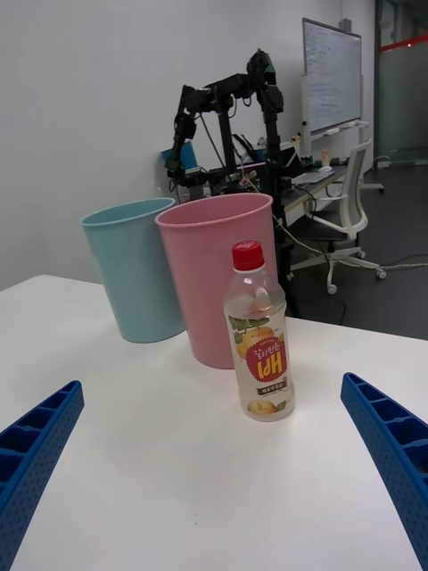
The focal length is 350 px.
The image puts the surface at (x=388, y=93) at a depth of 18.3 ft.
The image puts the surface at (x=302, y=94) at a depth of 10.1 ft.
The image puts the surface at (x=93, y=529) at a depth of 1.1 ft.
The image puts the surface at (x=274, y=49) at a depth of 10.0 ft.
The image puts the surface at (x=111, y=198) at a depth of 6.2 ft.
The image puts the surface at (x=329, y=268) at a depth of 8.3 ft.
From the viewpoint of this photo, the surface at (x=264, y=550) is 0.9 ft away.
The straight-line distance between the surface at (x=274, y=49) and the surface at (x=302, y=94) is 1.5 ft.
